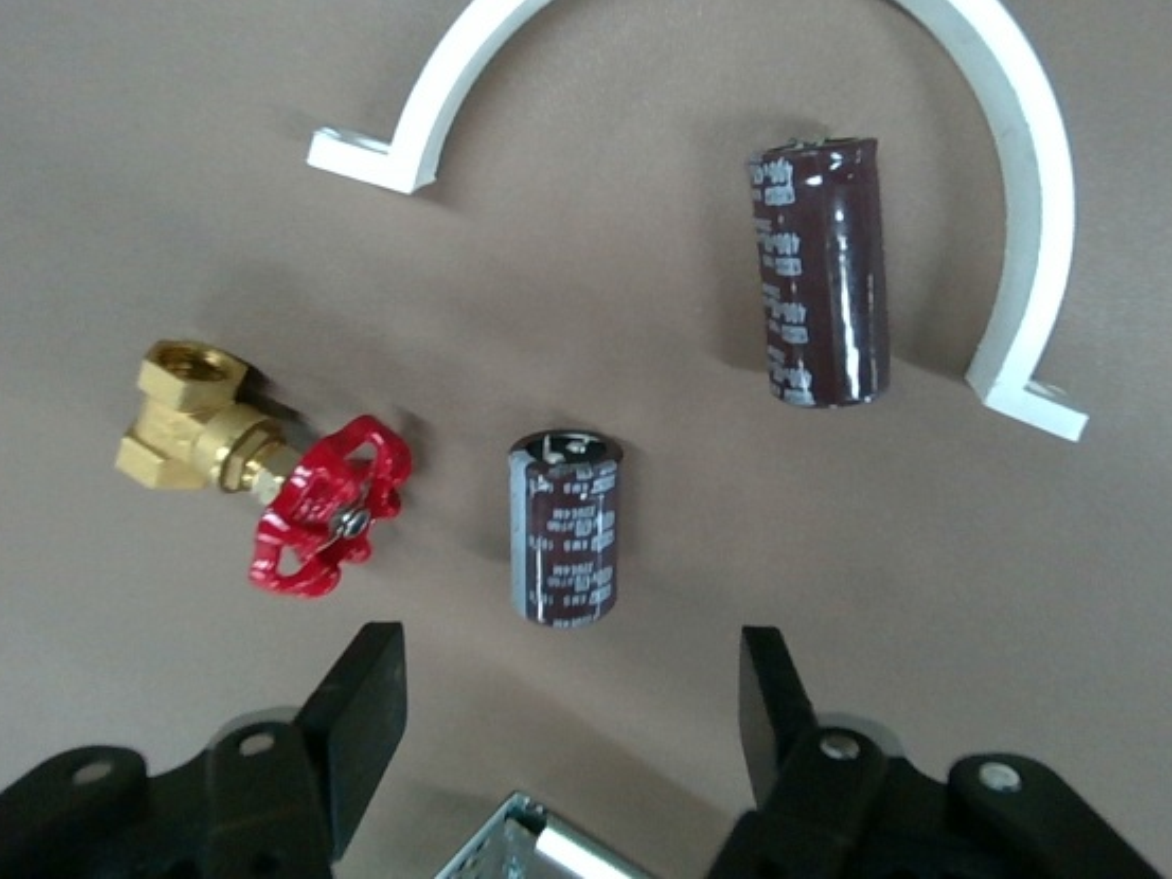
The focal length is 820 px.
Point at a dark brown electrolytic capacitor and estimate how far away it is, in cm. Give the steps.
Location: (814, 191)
Opposite edges: (811, 143), (828, 405)
Span in the image = √((828 − 811)² + (405 − 143)²) = 263 px
Physical span ≈ 6.1 cm
Depth = focal length × physical span ÷ span in the image = 820 × 6.1 ÷ 263 = 19.0 cm
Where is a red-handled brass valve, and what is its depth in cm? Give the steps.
Location: (193, 435)
Opposite edges: (137, 423), (370, 526)
Span in the image = √((370 − 137)² + (526 − 423)²) = 255 px
Physical span ≈ 6.8 cm
Depth = focal length × physical span ÷ span in the image = 820 × 6.8 ÷ 255 = 21.9 cm
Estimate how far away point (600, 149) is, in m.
0.210
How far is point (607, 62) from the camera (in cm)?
20.3
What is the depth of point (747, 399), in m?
0.228
